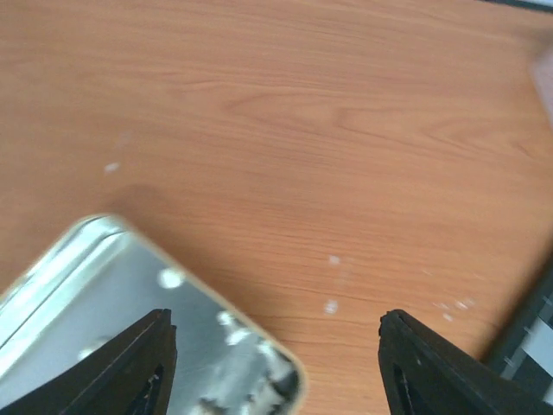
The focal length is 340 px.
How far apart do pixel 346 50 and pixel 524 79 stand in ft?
0.672

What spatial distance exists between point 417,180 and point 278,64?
0.590 ft

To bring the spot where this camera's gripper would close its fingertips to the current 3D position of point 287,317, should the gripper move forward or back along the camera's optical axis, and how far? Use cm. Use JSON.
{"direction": "forward", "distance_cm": 17.2}

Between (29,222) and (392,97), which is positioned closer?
(29,222)

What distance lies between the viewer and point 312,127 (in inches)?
12.79

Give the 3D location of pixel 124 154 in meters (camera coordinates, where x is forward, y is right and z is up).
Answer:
(0.296, -0.131, 0.048)

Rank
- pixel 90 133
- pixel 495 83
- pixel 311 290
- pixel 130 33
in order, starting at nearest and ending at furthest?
pixel 311 290 < pixel 90 133 < pixel 130 33 < pixel 495 83

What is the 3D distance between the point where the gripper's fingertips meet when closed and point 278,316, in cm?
17.9

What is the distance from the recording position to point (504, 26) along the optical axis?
39.8cm

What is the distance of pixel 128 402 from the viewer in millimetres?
75

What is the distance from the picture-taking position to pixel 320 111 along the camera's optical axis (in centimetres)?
33.2

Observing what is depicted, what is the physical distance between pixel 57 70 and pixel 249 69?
0.595 ft

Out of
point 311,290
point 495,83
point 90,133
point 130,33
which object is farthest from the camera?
point 495,83

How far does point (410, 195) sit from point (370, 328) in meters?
0.127

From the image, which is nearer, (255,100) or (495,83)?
(255,100)

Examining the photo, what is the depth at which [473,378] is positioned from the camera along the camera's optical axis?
0.059 m

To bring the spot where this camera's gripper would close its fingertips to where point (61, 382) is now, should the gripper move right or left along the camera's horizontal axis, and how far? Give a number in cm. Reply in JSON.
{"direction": "left", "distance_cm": 3.8}

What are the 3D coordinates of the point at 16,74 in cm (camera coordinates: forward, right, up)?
(31.0, -23.8, 12.4)

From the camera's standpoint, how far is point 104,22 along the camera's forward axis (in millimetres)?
339

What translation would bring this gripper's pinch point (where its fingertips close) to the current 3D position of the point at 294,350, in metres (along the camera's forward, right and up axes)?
(0.165, 0.014, -0.075)

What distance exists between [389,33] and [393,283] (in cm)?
27.5

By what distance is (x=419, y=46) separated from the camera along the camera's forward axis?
14.70 inches

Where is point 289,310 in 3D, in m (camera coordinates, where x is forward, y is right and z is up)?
(0.269, 0.013, -0.081)

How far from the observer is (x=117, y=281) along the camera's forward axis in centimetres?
25.8

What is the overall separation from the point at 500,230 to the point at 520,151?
0.307ft

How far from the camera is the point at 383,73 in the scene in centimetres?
35.5
